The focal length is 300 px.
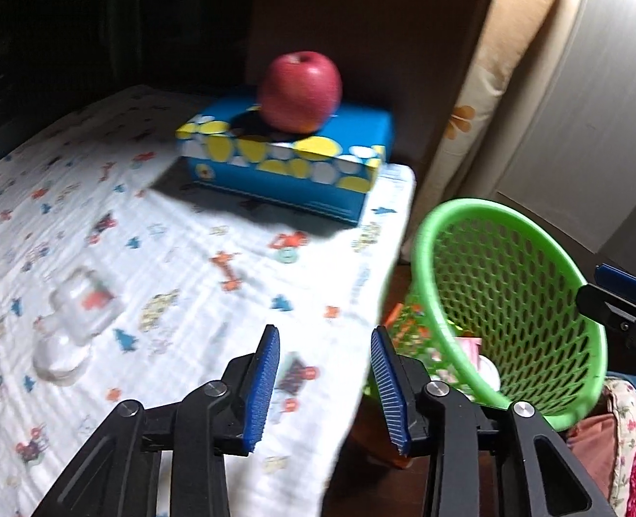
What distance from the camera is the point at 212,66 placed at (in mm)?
522

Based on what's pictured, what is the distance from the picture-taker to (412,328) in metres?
0.260

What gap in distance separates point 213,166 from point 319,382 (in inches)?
10.01

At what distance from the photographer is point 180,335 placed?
230 mm

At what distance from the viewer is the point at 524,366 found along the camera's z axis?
0.328 m

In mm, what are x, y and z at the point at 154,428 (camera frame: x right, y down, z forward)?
(-43, 45, 61)

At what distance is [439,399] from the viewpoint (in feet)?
0.234

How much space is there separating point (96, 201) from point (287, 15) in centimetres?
35.9

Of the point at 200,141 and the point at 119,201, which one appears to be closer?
the point at 200,141

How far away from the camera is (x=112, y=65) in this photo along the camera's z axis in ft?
1.645

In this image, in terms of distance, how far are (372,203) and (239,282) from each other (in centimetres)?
18.8

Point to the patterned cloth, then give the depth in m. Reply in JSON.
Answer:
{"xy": [178, 259], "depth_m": 0.279}

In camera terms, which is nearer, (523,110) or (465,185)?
(523,110)

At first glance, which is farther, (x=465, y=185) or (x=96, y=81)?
(x=465, y=185)

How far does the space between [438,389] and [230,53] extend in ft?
2.142

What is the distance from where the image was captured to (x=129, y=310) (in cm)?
23.6

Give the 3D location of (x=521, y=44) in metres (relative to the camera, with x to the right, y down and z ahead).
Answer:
(0.422, -0.447, 0.390)

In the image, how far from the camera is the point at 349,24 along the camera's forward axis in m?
0.291
